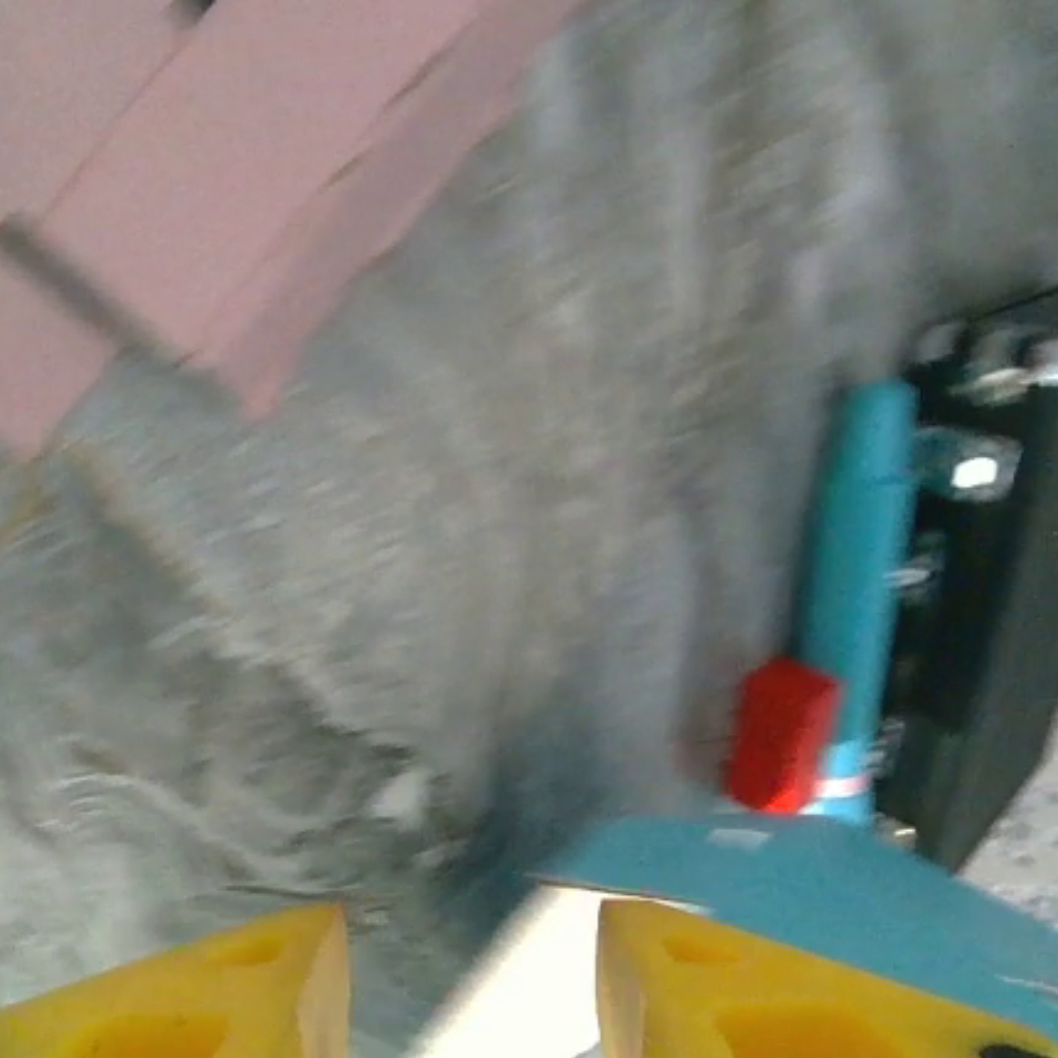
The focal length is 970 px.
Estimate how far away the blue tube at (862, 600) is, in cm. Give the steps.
Physical size ≈ 3.6 cm
Endpoints: (805, 592), (895, 605)
Apparent size = √((895 − 805)² + (605 − 592)²) = 91 px
Distance = focal length × physical size / apparent size = 970 × 3.6 / 91 = 38.4 cm
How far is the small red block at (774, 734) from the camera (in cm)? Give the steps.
Physical size ≈ 3.5 cm
Endpoints: (736, 724), (822, 748)
Apparent size = √((822 − 736)² + (748 − 724)²) = 89 px
Distance = focal length × physical size / apparent size = 970 × 3.5 / 89 = 38.1 cm
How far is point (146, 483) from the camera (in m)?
0.175
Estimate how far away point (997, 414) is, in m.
0.381
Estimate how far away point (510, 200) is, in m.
0.217
